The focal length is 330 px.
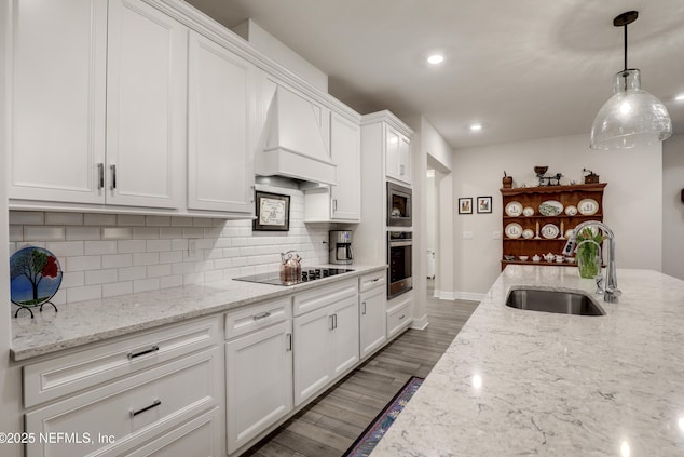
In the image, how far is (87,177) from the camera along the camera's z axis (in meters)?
1.43

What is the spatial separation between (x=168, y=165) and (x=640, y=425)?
198 cm

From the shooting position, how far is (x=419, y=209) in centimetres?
416

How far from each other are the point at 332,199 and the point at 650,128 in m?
2.28

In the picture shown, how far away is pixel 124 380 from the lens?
1.27 m

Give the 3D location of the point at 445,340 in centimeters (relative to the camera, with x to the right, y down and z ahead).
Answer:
(118, 128, 375)

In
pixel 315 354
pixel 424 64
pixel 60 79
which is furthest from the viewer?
pixel 424 64

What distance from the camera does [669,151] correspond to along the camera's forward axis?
16.0 ft

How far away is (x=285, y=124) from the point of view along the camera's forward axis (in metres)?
2.41

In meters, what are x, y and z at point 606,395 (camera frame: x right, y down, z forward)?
(0.56, 0.35, 0.69)

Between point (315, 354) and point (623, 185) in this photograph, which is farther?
point (623, 185)

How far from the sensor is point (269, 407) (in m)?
1.94

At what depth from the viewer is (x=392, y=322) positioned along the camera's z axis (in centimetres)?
361

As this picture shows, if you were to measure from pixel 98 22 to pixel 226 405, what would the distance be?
1903 millimetres

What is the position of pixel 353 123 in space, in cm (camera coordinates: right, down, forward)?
(12, -109, 342)

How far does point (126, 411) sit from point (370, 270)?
215 centimetres

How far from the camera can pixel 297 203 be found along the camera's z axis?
3126 millimetres

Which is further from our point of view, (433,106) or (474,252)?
(474,252)

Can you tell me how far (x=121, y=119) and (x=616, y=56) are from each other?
3.67 metres

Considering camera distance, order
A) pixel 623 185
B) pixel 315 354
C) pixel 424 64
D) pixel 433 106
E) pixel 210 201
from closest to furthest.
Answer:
pixel 210 201
pixel 315 354
pixel 424 64
pixel 433 106
pixel 623 185

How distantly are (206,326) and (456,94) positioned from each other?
11.0 ft

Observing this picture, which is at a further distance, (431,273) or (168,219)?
(431,273)

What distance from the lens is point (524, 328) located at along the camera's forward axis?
116cm
